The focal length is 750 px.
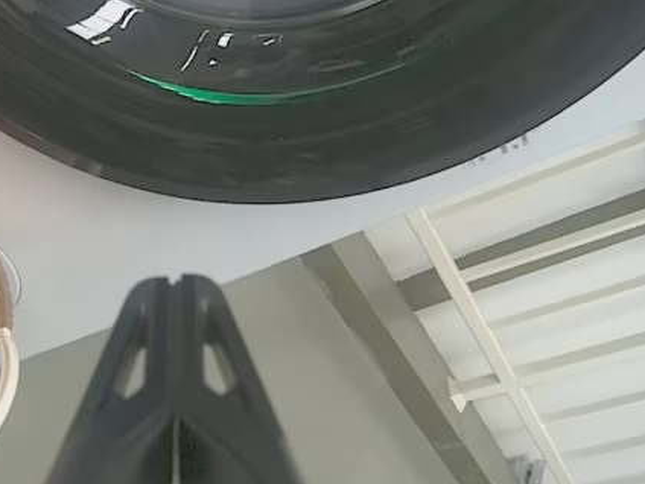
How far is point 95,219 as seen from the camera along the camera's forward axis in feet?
1.605

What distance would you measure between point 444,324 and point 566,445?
496mm

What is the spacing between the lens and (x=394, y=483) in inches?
61.14

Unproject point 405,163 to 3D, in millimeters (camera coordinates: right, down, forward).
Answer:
(44, -43, 414)

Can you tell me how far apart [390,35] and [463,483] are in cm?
176.5

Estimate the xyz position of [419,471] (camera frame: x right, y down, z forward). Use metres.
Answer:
(0.201, 0.495, 1.726)

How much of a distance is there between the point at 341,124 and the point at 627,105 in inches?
6.47

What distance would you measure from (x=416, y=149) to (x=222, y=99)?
0.106 metres

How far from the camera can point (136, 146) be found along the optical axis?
405 mm

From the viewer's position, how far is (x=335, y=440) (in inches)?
53.28

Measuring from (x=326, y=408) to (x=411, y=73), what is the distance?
1063 mm

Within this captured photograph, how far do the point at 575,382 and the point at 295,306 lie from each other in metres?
0.865

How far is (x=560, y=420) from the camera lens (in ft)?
6.749

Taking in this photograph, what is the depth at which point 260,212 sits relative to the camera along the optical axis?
491 millimetres

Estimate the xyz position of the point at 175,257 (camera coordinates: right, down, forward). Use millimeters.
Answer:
(-102, 12, 514)

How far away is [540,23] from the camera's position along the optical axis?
0.375 meters

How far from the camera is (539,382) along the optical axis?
196.8 centimetres

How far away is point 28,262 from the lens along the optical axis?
1.682 feet
